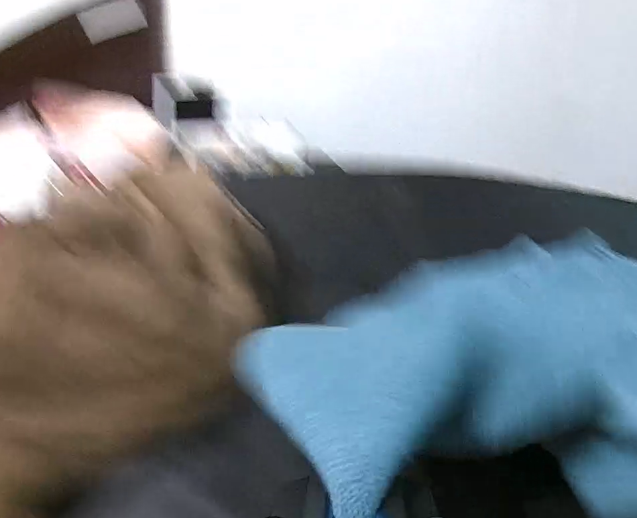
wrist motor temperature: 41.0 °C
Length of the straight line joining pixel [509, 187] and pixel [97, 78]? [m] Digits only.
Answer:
1.284
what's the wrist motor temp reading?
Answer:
41.0 °C
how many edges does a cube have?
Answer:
A cube has 12 edges.
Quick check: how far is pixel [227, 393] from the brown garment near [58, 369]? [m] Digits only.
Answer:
0.113
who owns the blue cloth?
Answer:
Can't tell who owns it from a photo.
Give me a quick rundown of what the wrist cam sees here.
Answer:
The frame is heavily motion-blurred. A brown cloth-like bundle is on the left and a blue knit-looking cloth is on the right, both over a dark surface. Behind them are a plain white area and some blurry pale and pinkish stuff at the upper left.
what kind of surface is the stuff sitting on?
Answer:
It's a dark, black or charcoal surface with a curved far edge.
